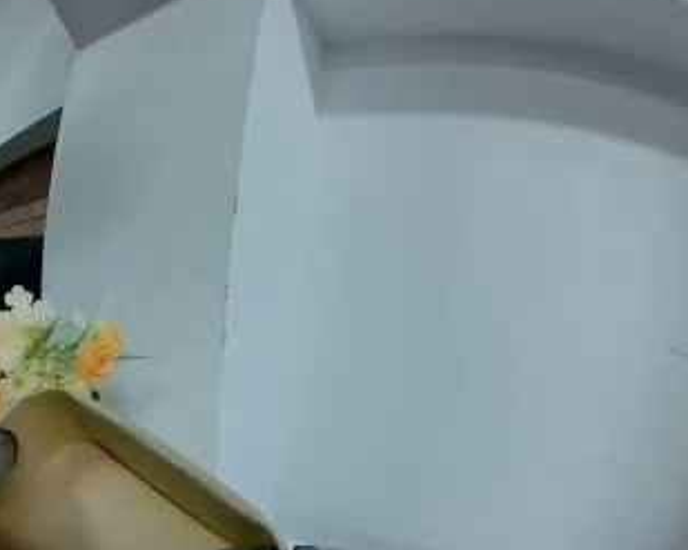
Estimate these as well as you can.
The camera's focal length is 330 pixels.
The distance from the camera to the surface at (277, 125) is forty-three centimetres.
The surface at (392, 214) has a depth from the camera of fifty-one centimetres.
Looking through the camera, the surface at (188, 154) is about thirty-eight centimetres away.
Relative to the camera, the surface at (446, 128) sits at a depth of fifty-one centimetres.
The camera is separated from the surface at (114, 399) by thirty-seven centimetres.
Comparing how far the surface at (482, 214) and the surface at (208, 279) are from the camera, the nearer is the surface at (208, 279).
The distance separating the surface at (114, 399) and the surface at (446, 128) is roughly sixty-one centimetres.
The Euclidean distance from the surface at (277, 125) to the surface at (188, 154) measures twelve centimetres.
